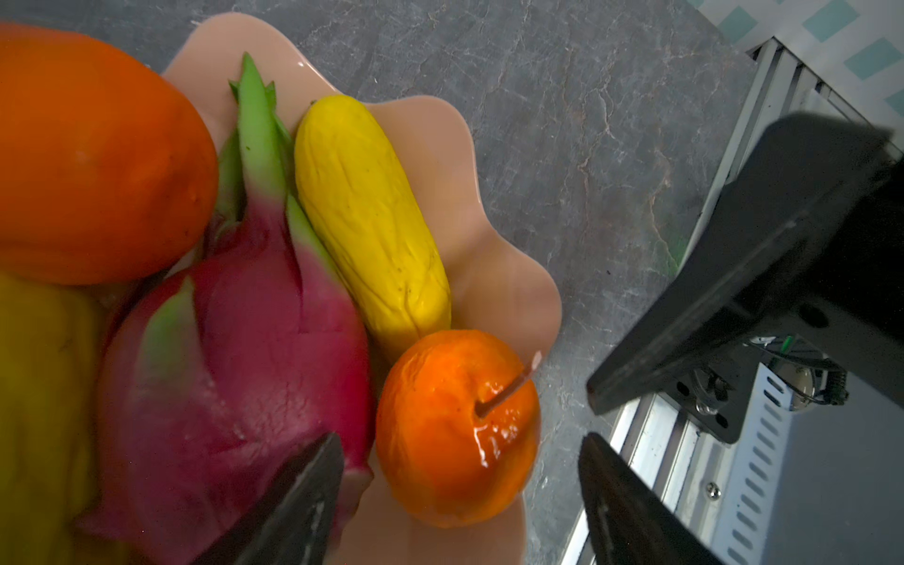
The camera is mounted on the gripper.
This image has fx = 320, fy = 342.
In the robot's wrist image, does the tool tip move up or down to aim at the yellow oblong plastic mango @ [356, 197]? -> Move the hand up.
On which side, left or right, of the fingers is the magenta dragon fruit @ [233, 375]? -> It's left for the magenta dragon fruit @ [233, 375].
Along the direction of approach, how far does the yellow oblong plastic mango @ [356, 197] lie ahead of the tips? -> Close to 67 millimetres.
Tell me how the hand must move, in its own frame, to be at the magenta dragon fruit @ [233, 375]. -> Shift 62 millimetres left, 24 millimetres up and 7 millimetres forward.
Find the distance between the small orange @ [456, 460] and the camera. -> Roughly 101 millimetres from the viewpoint.
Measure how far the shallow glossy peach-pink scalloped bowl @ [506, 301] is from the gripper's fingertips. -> approx 76 millimetres
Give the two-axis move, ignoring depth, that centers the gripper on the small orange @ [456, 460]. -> Shift 1 millimetre right and 7 millimetres down.
